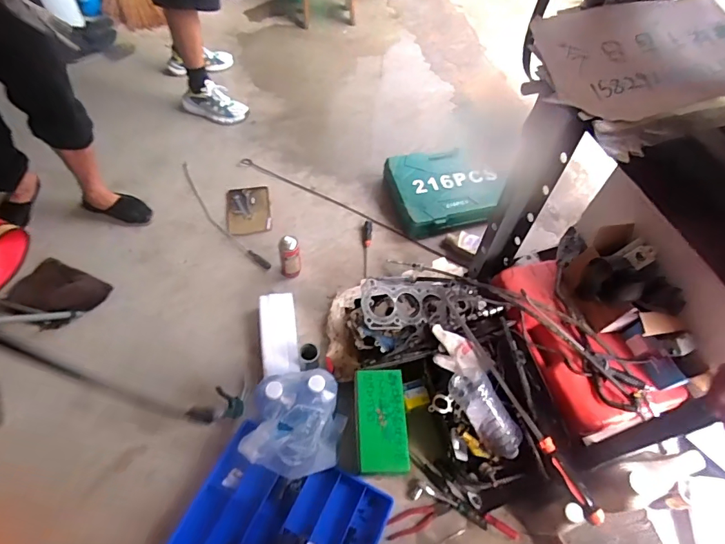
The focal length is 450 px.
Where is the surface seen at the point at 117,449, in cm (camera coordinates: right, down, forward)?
(-64.3, 46.5, 118.2)

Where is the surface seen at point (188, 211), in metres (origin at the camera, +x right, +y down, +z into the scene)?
(-0.614, -0.215, 1.592)

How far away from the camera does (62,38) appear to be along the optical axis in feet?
3.413

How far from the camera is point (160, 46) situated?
1992 millimetres

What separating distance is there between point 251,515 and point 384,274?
774 mm

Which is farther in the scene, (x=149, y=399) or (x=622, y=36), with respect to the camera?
(x=149, y=399)

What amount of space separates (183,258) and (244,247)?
19.7 cm

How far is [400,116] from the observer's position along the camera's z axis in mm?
1904

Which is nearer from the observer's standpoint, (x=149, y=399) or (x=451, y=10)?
(x=149, y=399)

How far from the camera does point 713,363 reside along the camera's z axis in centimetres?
113.6

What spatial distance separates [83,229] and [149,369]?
2.035ft

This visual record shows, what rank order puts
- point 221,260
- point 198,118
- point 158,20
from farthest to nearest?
point 158,20, point 198,118, point 221,260

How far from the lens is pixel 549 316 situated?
1241mm

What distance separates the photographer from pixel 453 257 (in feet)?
5.055

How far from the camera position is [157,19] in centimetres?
218.8

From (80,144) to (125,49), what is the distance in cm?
95.8

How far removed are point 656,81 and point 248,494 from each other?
1154mm

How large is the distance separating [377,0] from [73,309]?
6.995ft

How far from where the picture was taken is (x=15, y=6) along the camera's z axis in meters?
0.914

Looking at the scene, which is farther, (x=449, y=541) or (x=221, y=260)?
(x=221, y=260)

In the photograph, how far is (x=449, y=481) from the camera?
3.855 ft

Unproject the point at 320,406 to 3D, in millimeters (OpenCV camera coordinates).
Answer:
(-97, 309, 1037)

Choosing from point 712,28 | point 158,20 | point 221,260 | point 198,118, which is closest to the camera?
point 712,28
